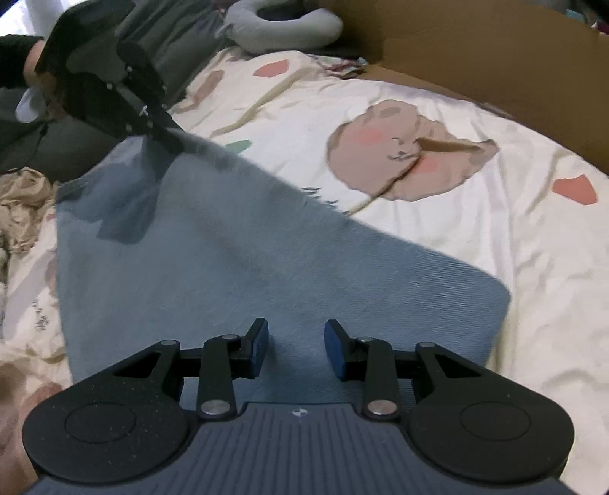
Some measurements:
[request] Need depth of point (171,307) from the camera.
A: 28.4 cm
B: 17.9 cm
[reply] B: 17.9 cm
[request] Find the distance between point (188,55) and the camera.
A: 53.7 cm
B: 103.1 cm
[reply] A: 53.7 cm
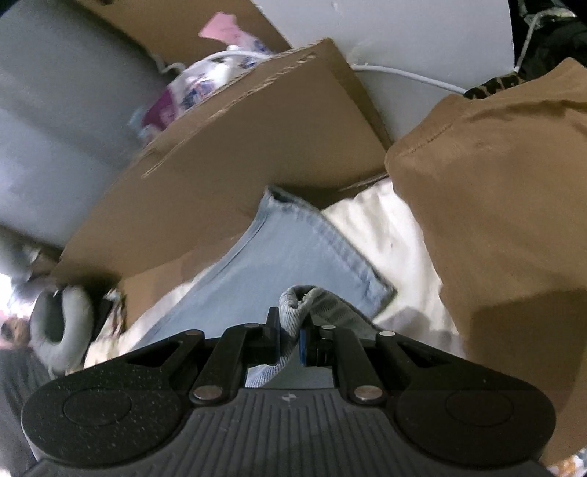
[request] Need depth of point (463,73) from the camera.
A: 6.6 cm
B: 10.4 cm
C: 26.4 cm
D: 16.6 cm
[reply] D: 16.6 cm
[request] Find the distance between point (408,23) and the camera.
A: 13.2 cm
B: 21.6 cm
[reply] A: 13.2 cm
